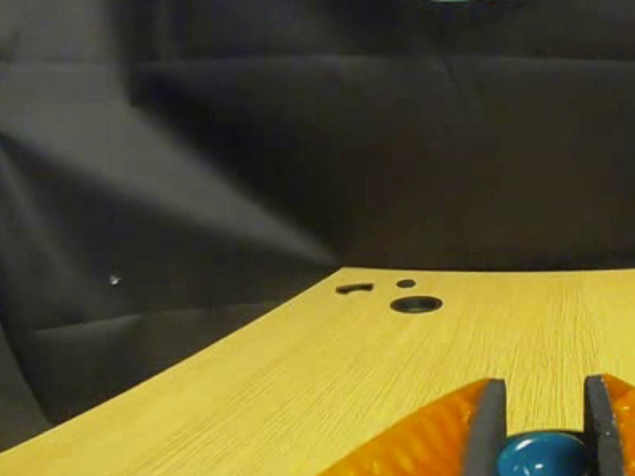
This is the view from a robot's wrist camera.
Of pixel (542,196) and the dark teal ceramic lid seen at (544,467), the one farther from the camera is pixel (542,196).
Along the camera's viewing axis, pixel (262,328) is fifty centimetres out.
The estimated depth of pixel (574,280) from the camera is fifty-six centimetres.
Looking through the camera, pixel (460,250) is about sixty-two centimetres away.
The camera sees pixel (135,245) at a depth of sixty-nine centimetres.
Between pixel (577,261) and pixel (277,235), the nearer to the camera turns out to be pixel (577,261).
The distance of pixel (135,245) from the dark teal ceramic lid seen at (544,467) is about sixty-six centimetres.
